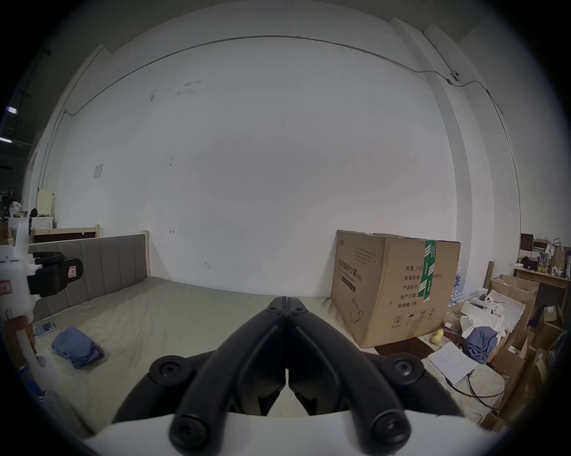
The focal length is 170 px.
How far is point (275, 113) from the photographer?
1133mm

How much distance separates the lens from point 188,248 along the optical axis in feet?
3.77

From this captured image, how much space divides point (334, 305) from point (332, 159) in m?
1.03

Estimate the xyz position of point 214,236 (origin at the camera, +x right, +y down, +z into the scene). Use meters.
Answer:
(-0.510, 0.056, 1.154)

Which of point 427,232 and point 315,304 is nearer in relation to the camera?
point 315,304

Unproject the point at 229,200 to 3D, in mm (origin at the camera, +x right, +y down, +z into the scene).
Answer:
(-396, -198, 1150)

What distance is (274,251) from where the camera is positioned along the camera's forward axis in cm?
116.7

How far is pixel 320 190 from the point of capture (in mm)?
1160

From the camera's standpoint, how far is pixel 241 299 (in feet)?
3.35

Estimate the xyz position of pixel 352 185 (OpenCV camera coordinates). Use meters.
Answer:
(0.494, -0.313, 1.161)

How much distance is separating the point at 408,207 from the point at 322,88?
4.178ft

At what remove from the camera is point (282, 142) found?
114.3cm

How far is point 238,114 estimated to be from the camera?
1.13 m

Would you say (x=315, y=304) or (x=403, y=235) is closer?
(x=315, y=304)

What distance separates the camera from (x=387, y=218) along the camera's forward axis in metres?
1.18

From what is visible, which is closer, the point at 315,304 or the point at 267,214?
the point at 315,304

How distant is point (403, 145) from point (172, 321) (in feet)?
6.78

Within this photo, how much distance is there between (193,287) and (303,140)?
136.6 cm

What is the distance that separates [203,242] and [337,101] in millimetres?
1576

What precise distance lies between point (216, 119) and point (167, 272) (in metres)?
1.32

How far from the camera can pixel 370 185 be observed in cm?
116.3
